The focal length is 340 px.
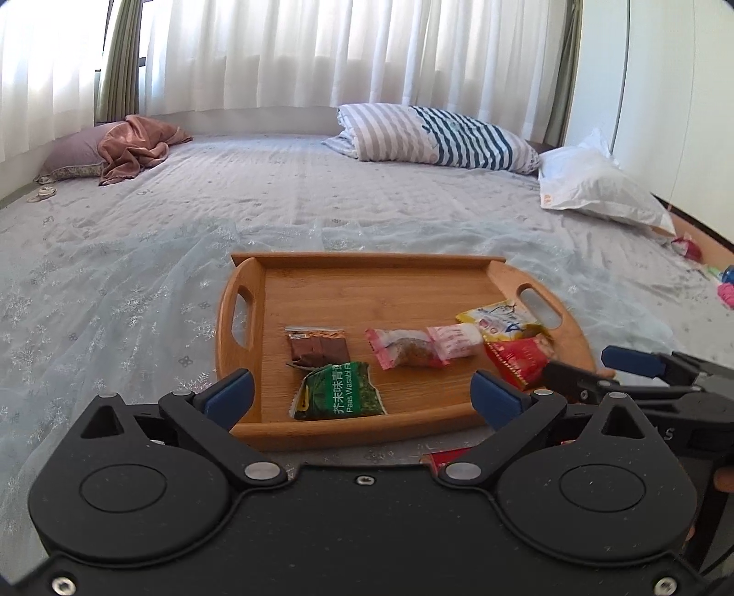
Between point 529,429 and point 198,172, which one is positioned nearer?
point 529,429

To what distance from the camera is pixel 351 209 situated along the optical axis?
25.59 inches

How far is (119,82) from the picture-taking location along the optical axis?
1005 millimetres

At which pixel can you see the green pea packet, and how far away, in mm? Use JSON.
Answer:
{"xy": [337, 392], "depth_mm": 239}

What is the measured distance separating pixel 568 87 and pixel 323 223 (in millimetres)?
1841

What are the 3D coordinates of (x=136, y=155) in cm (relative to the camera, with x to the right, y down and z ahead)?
(-72.1, -41.8, 83.9)

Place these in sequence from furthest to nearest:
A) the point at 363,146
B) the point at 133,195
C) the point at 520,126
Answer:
the point at 520,126 > the point at 363,146 > the point at 133,195

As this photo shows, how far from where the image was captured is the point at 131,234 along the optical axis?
475 mm

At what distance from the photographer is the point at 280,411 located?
9.42 inches

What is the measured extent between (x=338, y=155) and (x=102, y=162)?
0.825 meters

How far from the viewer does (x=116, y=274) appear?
13.41 inches

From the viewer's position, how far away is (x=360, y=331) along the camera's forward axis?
0.331 metres

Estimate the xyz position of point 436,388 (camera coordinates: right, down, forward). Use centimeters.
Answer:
(6.0, 8.5, 27.8)

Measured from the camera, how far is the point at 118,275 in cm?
34.0

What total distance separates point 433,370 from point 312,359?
109 mm

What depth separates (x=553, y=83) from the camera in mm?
1522

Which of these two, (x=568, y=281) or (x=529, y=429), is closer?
(x=529, y=429)

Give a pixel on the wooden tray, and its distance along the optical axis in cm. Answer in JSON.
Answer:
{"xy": [381, 275], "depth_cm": 42.5}

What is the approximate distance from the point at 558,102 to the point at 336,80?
1.276 m
